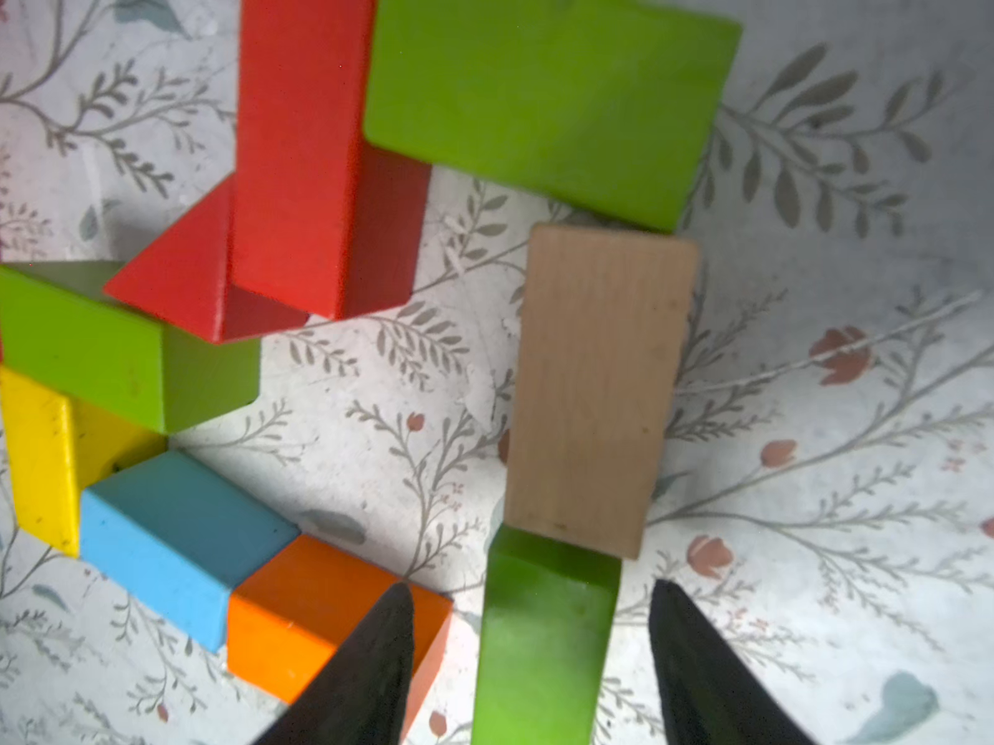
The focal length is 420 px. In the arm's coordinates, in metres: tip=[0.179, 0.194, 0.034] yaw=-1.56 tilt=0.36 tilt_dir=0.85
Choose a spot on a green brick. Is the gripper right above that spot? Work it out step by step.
Green brick: pixel (542, 648)
Where the gripper would land: (541, 605)
Error right in the image ≈ 0.001 m
Error up in the image ≈ -0.010 m
Image right, in the arm's axes = (cos(yaw), sin(yaw)) = (cos(-1.56), sin(-1.56)) = (0.011, -1.000)
Image up, in the arm's axes = (-sin(yaw), cos(yaw)) = (1.000, 0.011)
Move = error right × image right + error up × image up = 0.001 × (0.011, -1.000) + (-0.010) × (1.000, 0.011) = (-0.010, -0.001) m
Goal = tip + move = (0.179, 0.194) + (-0.010, -0.001) = (0.169, 0.193) m
Length of the move = √((-0.010)² + (-0.001)²) = 0.010 m
Lined up (within 0.02 m)? 0.010 < 0.02, so yes
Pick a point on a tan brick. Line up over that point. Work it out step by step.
Tan brick: pixel (593, 388)
Where the gripper would land: (541, 605)
Error right in the image ≈ 0.011 m
Error up in the image ≈ 0.048 m
Image right, in the arm's axes = (cos(yaw), sin(yaw)) = (cos(-1.56), sin(-1.56)) = (0.011, -1.000)
Image up, in the arm's axes = (-sin(yaw), cos(yaw)) = (1.000, 0.011)
Move = error right × image right + error up × image up = 0.011 × (0.011, -1.000) + 0.048 × (1.000, 0.011) = (0.048, -0.010) m
Goal = tip + move = (0.179, 0.194) + (0.048, -0.010) = (0.227, 0.184) m
Length of the move = √(0.048² + (-0.010)²) = 0.049 m
Lined up already (within 0.02 m)? 0.049 ≥ 0.02, so no
